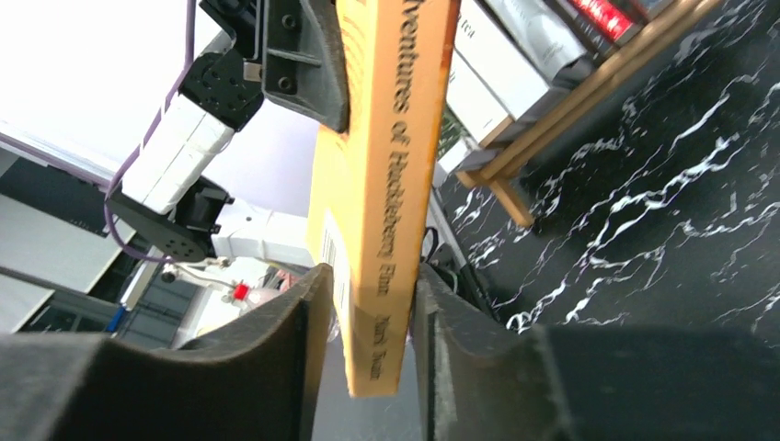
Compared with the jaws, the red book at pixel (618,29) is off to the right.
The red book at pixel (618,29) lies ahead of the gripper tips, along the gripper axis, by 27 cm.
